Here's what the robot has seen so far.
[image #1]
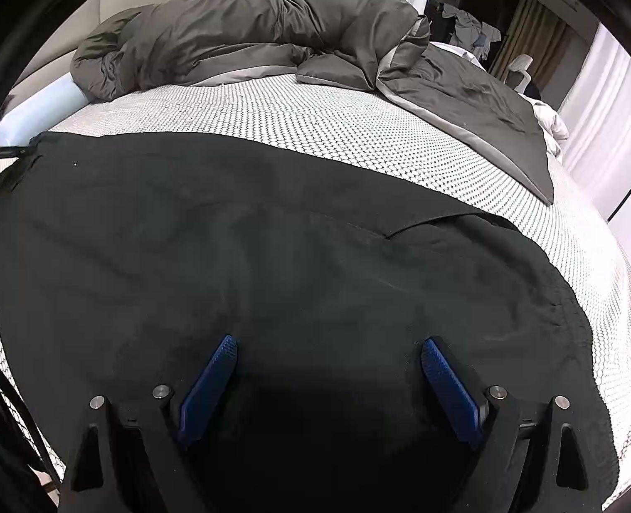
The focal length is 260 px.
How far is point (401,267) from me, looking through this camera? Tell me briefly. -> About 0.158 m.
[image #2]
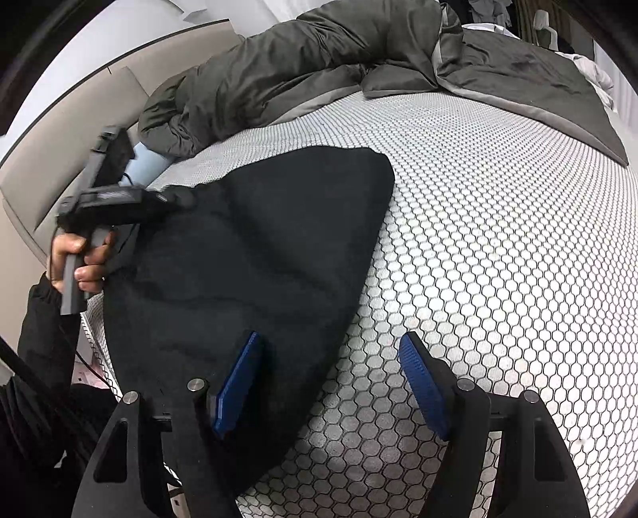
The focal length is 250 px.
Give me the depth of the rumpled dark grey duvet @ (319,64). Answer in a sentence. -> The rumpled dark grey duvet @ (319,64) sits about 0.483 m away.
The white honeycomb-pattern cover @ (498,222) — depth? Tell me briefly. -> Close to 0.162 m.
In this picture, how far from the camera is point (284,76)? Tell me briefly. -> Roughly 0.486 m.
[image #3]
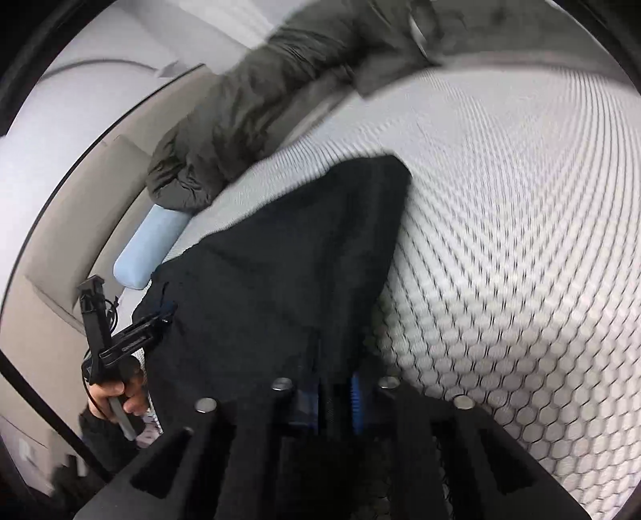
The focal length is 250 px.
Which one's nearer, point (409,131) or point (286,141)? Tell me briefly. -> Point (409,131), it seems.
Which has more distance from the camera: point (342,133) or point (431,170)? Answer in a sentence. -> Point (342,133) is further away.
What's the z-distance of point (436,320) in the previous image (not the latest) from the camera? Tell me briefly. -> Maybe 0.137 m.
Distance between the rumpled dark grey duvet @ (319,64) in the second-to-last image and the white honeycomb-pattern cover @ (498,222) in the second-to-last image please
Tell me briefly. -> Around 0.629 m.
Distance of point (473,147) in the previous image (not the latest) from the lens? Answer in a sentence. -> The camera is 0.232 m from point (473,147) in the previous image (not the latest).
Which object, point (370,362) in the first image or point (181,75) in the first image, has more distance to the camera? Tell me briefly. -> Probably point (181,75) in the first image.
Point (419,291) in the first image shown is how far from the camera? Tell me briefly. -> 0.148 m or so.
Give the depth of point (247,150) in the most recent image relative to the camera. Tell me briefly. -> 0.572 m from the camera.
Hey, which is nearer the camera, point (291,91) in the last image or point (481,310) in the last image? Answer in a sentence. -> Point (481,310) in the last image is closest.
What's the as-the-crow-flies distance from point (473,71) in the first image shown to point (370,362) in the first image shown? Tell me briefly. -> Around 0.929 m, point to point.
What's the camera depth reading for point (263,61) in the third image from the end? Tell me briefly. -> Roughly 0.487 m.
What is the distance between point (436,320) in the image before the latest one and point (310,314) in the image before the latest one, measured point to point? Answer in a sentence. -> It's about 0.076 m.
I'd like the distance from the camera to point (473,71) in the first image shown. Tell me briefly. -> About 0.548 m from the camera.
